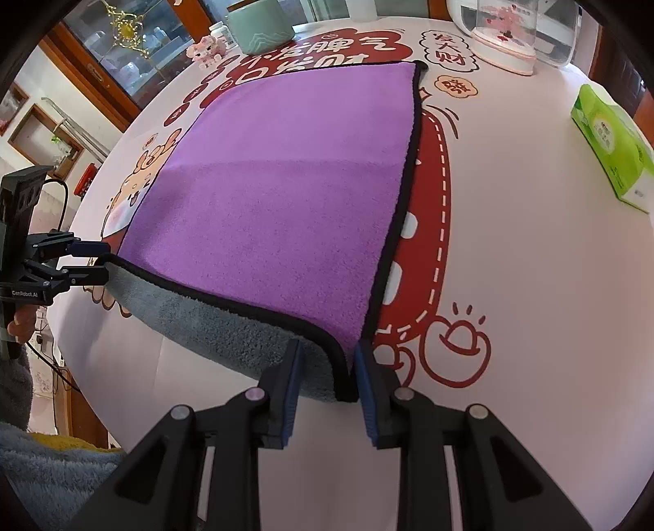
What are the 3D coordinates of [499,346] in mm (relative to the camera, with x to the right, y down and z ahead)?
(97, 37, 114)

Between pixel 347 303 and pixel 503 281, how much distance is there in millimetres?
97

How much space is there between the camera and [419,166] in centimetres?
15.9

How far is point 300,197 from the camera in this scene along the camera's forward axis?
16.9cm

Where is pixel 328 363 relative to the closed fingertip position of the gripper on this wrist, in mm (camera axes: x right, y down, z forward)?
(-1, 3, -15)

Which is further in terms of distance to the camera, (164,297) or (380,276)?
(164,297)

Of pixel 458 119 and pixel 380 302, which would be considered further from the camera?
pixel 458 119

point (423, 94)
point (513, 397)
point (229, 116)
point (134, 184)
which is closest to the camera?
point (513, 397)

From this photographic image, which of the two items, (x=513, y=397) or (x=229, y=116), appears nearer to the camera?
(x=513, y=397)

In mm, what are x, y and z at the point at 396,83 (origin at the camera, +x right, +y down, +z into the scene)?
(71, -204, 190)

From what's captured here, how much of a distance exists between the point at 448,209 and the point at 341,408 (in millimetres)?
138

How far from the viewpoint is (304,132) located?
0.19 meters

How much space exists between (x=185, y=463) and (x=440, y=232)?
16.5cm

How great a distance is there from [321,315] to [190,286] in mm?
106

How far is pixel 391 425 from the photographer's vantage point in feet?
0.21

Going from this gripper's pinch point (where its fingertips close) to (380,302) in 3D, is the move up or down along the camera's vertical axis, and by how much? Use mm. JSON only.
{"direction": "up", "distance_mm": 24}

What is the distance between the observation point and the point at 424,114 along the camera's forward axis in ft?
0.57

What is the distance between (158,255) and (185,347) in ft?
0.31

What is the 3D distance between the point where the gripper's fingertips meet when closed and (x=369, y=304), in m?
0.03

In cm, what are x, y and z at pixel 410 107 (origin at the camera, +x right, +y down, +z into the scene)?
(7.4, -15.5, 17.5)

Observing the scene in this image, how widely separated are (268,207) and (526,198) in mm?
193

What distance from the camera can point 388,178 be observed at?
0.16 metres

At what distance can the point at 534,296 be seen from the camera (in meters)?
0.12

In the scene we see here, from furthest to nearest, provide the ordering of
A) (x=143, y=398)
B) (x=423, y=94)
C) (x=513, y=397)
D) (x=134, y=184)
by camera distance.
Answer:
(x=134, y=184) → (x=423, y=94) → (x=143, y=398) → (x=513, y=397)

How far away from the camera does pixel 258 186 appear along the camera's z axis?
0.600ft

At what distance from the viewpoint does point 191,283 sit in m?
0.17

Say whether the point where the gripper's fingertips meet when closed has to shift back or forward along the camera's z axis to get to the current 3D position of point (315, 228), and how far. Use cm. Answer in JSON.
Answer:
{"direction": "forward", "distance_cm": 2.9}
